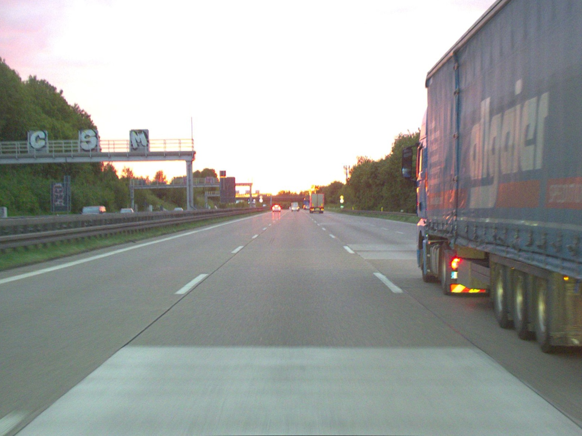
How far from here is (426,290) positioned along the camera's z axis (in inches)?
846

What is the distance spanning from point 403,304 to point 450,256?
3195mm

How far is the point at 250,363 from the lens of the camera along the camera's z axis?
1167cm

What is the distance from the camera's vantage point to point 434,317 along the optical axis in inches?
649

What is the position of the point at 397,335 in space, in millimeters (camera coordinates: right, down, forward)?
(1215, 1339, 14285)

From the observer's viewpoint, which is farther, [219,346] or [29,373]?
[219,346]

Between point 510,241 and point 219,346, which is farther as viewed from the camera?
point 510,241

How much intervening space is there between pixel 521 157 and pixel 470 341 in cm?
226

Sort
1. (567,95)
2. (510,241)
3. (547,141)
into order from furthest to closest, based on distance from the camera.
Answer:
1. (510,241)
2. (547,141)
3. (567,95)

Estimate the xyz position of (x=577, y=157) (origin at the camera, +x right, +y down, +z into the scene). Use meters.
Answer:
(2.64, -0.56, 11.44)

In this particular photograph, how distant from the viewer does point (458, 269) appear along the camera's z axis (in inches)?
811

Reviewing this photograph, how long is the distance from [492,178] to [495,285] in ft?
4.93

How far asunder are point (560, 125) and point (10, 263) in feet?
62.0

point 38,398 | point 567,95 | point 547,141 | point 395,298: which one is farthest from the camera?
point 395,298

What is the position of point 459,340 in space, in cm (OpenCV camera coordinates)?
(185, 134, 1365)

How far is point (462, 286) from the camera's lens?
65.9ft

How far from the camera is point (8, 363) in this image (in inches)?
458

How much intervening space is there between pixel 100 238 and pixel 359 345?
1253 inches

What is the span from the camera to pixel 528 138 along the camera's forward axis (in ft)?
45.3

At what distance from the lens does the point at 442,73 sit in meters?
21.8

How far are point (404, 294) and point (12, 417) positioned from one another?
12699 mm

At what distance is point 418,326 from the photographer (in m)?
15.4
